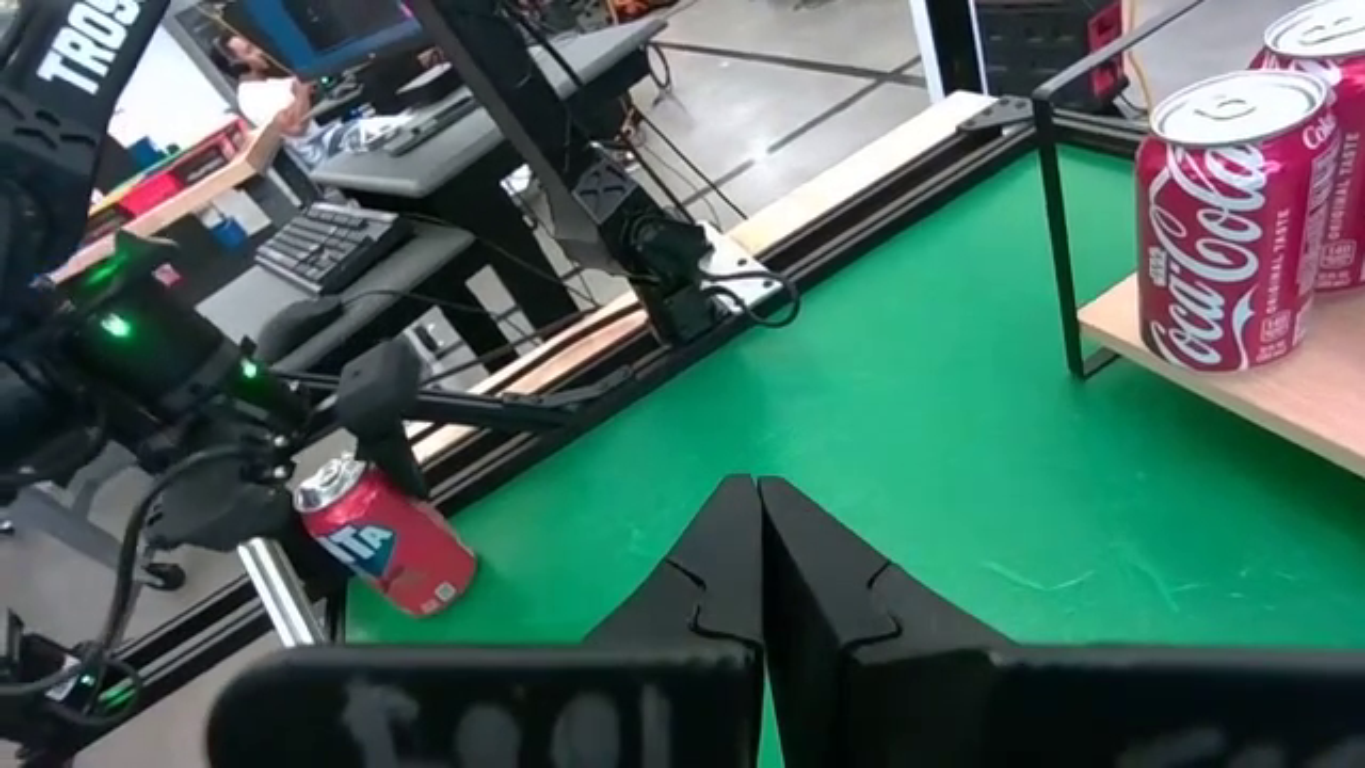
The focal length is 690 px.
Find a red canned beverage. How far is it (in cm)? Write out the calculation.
Pixel: (380, 532)
Edges: (314, 476), (460, 594)
Apparent size = √((460 - 314)² + (594 - 476)²) = 188 px
True size ≈ 12.9 cm
Distance from the camera = focal length · true size / apparent size = 690 · 12.9 / 188 = 47.3 cm
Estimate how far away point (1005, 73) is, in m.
2.29
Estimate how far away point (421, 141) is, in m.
1.05
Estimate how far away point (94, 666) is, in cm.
55.8
